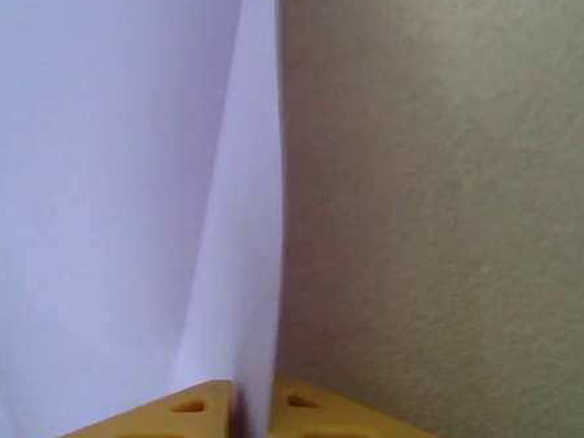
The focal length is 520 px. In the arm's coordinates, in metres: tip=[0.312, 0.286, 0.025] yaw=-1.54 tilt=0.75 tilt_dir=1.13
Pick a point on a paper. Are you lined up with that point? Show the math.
Paper: pixel (79, 104)
Going straight down, the gripper lands at: (289, 376)
Error right in the picture ≈ -0.049 m
Error up in the picture ≈ 0.055 m
Picture right, in the arm's axes = (cos(yaw), sin(yaw)) = (cos(-1.54), sin(-1.54)) = (0.031, -1.000)
Picture up, in the arm's axes = (-sin(yaw), cos(yaw)) = (1.000, 0.031)
Move = error right · picture right + error up · picture up = -0.049 · (0.031, -1.000) + 0.055 · (1.000, 0.031) = (0.053, 0.051) m
Target = tip + move = (0.312, 0.286) + (0.053, 0.051) = (0.365, 0.337) m
Length of the move = √(0.053² + 0.051²) = 0.074 m
Lined up (within 0.02 m)? 0.074 ≥ 0.02, so no
